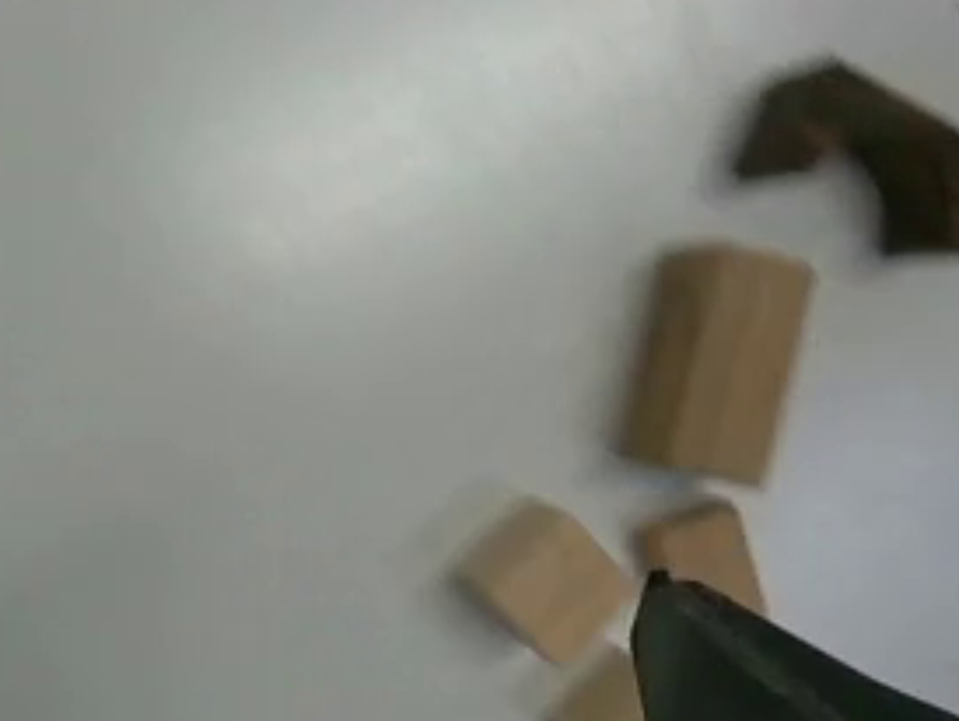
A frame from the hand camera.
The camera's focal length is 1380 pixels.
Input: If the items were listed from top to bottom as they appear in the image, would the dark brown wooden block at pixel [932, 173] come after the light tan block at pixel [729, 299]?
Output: no
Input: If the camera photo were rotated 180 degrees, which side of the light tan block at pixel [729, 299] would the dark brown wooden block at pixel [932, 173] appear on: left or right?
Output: left
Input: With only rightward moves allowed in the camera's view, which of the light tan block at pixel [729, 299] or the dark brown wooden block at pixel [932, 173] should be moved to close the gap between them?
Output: the light tan block
